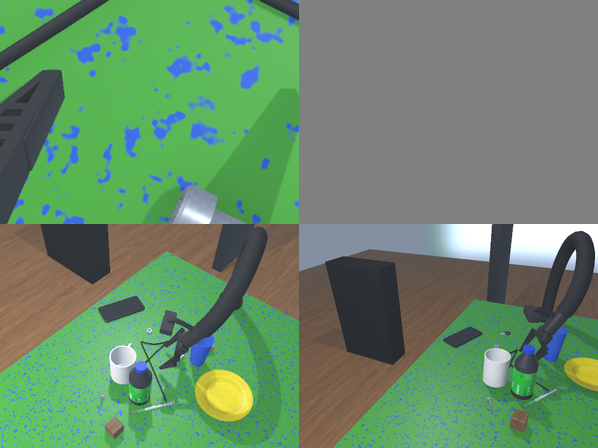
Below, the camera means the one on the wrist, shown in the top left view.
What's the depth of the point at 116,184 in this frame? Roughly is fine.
0.18 meters
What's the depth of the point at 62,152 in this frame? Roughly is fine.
0.18 meters
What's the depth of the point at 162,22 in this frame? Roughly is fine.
0.18 meters
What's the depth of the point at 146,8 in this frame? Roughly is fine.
0.18 meters
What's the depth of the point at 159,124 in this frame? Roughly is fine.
0.18 meters
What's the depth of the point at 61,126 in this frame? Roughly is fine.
0.18 meters
